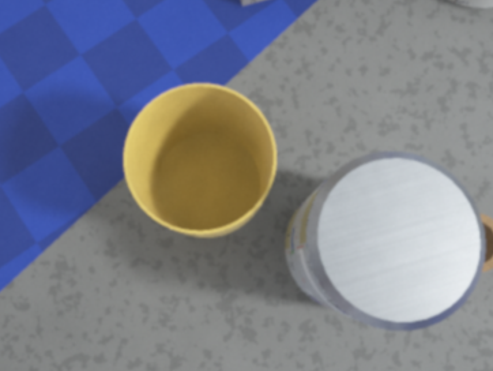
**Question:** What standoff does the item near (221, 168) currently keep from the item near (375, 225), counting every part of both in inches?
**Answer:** About 0.7 inches

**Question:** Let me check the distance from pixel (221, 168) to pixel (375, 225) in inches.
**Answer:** About 5.2 inches

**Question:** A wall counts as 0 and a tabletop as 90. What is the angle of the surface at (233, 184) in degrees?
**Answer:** About 90 deg

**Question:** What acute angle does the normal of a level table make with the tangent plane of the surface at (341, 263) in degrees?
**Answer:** About 90 deg

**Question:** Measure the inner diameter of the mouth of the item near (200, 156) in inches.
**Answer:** About 2.7 inches

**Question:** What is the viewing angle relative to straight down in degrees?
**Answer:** About 8 deg

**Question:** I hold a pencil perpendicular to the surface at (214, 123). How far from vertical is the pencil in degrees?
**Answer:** About 87 deg

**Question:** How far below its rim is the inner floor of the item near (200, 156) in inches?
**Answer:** About 3.2 inches

